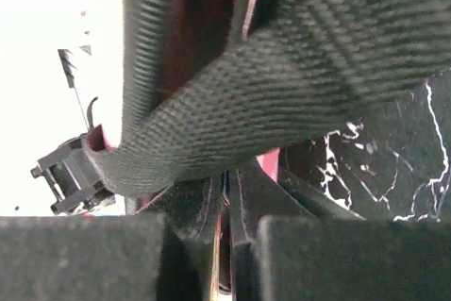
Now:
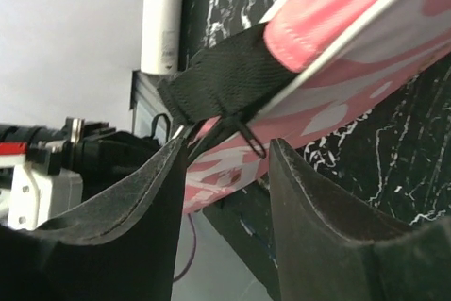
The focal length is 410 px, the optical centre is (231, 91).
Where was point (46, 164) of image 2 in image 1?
moved
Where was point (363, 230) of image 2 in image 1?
on the gripper
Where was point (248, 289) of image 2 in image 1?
hidden
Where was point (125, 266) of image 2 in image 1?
on the gripper
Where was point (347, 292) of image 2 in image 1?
on the gripper
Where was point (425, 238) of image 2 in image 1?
on the gripper
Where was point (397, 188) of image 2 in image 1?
out of view
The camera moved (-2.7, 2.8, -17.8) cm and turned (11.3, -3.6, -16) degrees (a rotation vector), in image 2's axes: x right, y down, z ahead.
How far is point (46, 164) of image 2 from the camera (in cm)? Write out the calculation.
Same point in image 1: it moved, so can't triangulate
Depth ~ 26.0 cm
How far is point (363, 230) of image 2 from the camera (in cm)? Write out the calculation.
Same point in image 1: it moves with the camera, so can't triangulate
Depth ~ 3.8 cm
